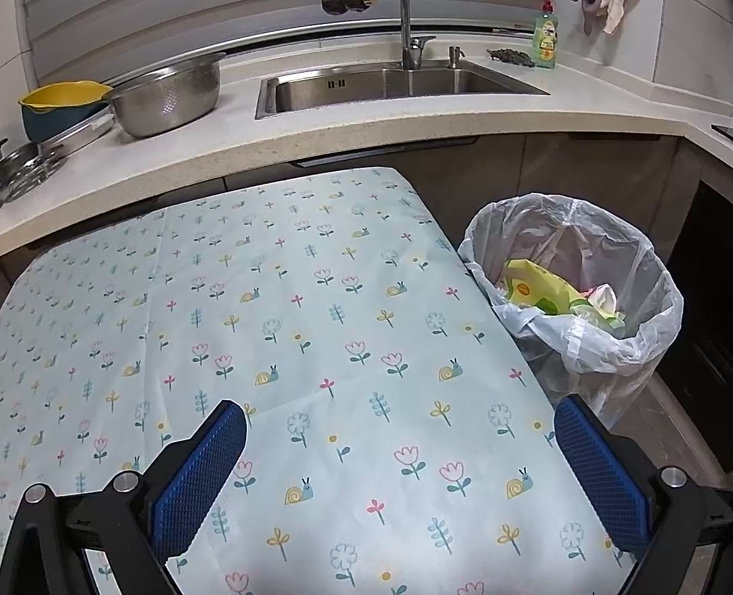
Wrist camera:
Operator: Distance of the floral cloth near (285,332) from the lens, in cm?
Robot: 31.2
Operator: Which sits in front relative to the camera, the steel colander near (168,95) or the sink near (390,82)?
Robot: steel colander
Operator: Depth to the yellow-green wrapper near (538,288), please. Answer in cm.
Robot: 38.7
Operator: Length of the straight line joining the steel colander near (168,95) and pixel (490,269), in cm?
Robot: 62.5
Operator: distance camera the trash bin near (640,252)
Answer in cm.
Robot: 36.3
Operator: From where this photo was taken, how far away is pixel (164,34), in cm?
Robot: 75.3
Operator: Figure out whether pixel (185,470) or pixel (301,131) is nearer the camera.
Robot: pixel (185,470)
